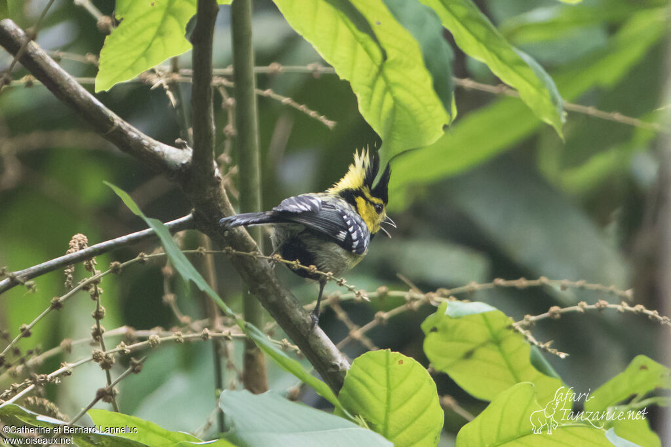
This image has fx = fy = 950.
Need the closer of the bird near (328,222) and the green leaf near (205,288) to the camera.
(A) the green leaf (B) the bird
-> (A)
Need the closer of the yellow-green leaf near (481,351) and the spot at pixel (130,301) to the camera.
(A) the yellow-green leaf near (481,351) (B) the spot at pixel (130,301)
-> (A)
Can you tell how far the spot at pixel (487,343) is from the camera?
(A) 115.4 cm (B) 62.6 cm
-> (B)
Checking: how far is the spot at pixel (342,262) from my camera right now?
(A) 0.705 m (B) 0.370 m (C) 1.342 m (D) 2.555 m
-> (A)
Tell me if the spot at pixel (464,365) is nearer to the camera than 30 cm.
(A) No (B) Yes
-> (A)
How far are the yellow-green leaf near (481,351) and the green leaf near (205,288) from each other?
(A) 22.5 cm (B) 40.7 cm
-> (A)
